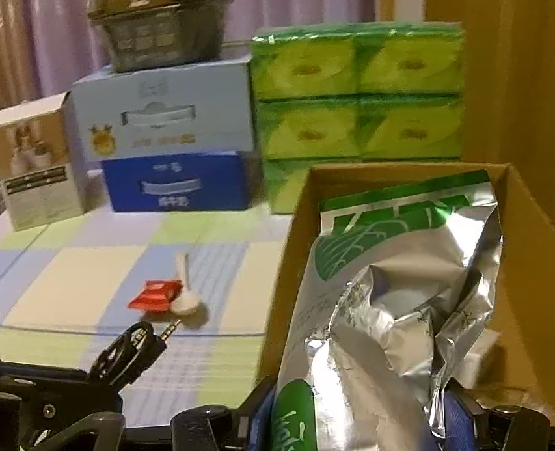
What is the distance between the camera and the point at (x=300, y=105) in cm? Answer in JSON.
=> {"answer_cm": 61.7}
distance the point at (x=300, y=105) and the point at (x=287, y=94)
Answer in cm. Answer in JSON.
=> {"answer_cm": 2.2}
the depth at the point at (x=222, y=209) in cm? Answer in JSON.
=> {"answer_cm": 72.4}
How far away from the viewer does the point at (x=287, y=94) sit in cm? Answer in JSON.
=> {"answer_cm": 61.4}
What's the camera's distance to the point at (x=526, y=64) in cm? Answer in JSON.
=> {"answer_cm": 74.7}
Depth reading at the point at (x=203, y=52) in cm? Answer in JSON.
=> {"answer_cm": 65.3}
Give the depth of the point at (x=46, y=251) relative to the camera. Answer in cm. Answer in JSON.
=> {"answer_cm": 68.3}
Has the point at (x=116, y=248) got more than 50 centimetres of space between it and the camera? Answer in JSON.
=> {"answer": true}
